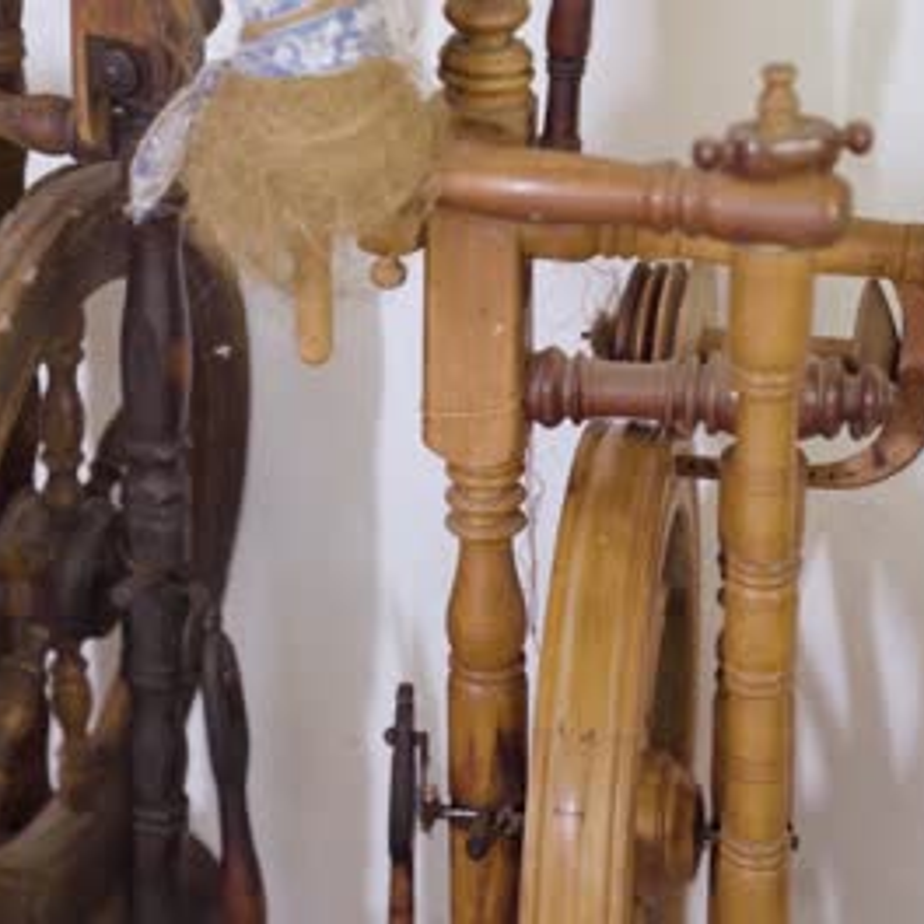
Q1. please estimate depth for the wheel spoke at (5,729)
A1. 247 centimeters.

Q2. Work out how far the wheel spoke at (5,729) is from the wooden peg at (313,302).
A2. 46 centimeters.

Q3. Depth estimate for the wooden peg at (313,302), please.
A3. 213 centimeters.

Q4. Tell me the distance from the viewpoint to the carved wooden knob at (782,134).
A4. 197 centimeters.

